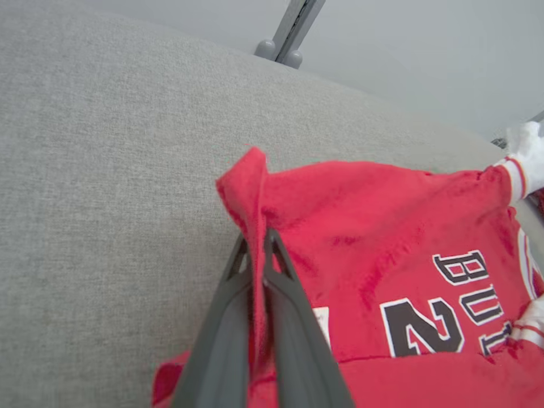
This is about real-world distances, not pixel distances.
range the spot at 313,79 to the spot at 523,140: 22 cm.
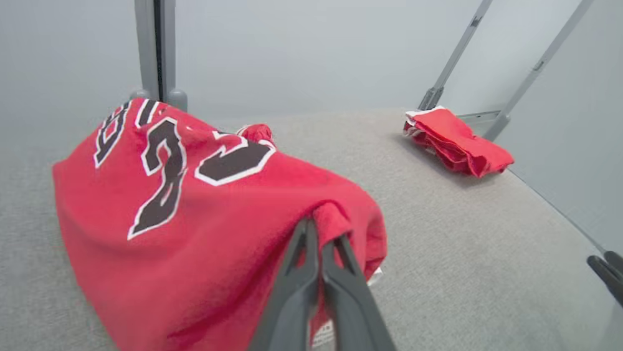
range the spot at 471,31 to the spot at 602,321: 107 cm.
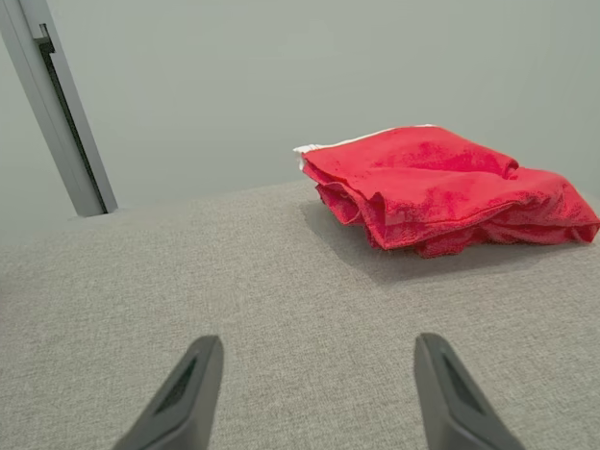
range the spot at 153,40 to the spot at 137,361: 58 cm.
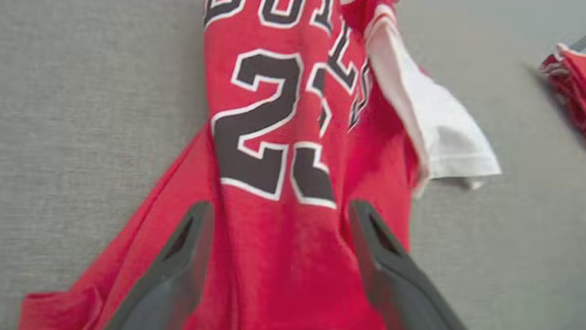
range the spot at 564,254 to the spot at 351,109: 27 cm.
